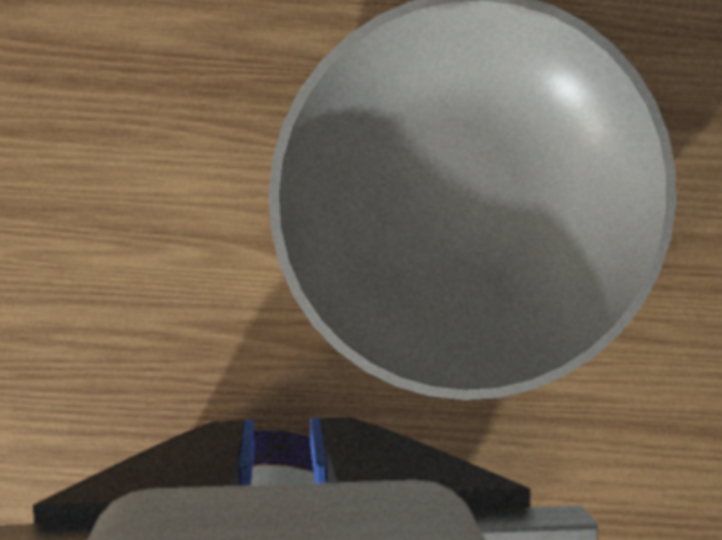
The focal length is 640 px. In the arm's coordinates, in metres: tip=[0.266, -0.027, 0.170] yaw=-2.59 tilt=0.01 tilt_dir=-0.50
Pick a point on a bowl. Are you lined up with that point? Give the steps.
Bowl: pixel (473, 195)
Spot straight below the gripper: (281, 341)
Offset right in the picture ≈ 0.065 m
Offset up in the picture ≈ 0.049 m
Picture right, in the arm's axes = (cos(yaw), sin(yaw)) = (cos(-2.59), sin(-2.59)) = (-0.852, -0.524)
Picture up, in the arm's axes = (-sin(yaw), cos(yaw)) = (0.524, -0.852)
Move = offset right × picture right + offset up × picture up = 0.065 × (-0.852, -0.524) + 0.049 × (0.524, -0.852) = (-0.030, -0.076) m
Target = tip + move = (0.266, -0.027) + (-0.030, -0.076) = (0.236, -0.103) m
Distance to move = √((-0.030)² + (-0.076)²) = 0.082 m
Lined up (within 0.02 m)? 0.082 ≥ 0.02, so no
